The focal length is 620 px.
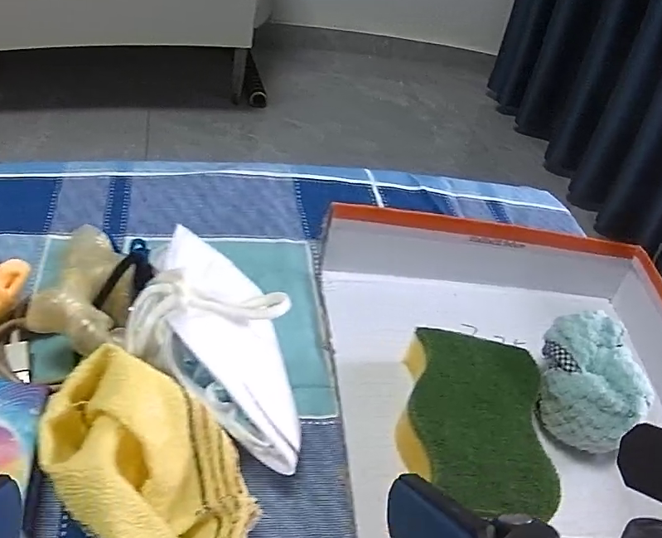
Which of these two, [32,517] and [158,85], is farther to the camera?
[158,85]

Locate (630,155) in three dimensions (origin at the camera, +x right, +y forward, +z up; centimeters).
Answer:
(54.0, 101.1, 21.2)

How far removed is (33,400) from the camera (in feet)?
0.702

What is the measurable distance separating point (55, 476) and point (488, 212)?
13.24 inches

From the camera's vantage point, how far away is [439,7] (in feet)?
4.623

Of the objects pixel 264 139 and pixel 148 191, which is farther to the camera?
pixel 264 139

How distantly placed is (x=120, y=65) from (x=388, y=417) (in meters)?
1.156

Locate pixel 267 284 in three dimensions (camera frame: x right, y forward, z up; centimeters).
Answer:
(-3.3, 32.0, -0.8)

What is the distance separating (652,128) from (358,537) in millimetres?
975

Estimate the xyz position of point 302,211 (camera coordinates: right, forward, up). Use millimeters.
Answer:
(-16, 374, 34)

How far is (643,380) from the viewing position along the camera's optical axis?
0.845 feet

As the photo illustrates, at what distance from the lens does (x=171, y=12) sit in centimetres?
92.9

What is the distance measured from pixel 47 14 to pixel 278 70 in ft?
1.807

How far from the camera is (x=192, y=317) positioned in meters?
0.223

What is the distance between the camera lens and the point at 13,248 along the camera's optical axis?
0.304m

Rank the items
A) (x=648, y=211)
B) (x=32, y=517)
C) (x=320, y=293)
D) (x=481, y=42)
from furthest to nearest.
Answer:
1. (x=481, y=42)
2. (x=648, y=211)
3. (x=320, y=293)
4. (x=32, y=517)

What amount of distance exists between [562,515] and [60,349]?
0.238m

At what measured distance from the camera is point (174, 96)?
1149 millimetres

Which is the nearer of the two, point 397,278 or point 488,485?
point 488,485

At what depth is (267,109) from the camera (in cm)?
117.3

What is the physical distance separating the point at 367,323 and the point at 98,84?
1035 millimetres

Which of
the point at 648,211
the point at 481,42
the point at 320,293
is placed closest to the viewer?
the point at 320,293

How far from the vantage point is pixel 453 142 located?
4.054 ft
